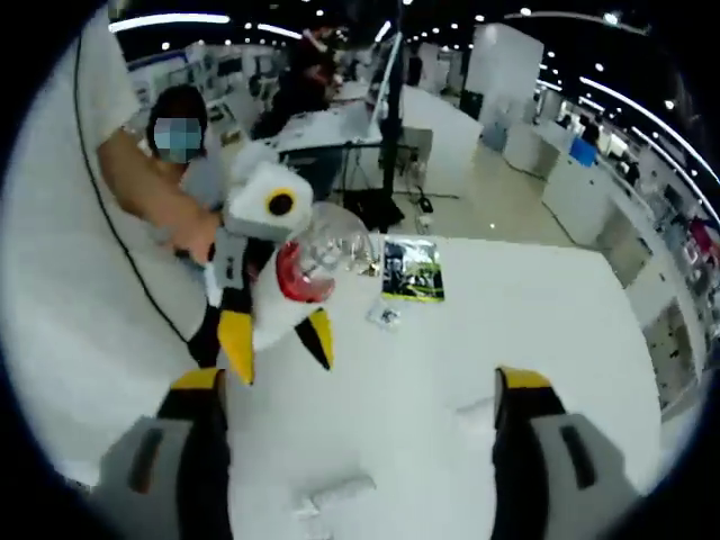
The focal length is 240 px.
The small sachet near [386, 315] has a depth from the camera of 15.6 inches.
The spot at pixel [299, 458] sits 9.3 inches from the camera.
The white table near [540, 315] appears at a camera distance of 15.4 inches.
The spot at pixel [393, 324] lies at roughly 15.2 inches from the camera.
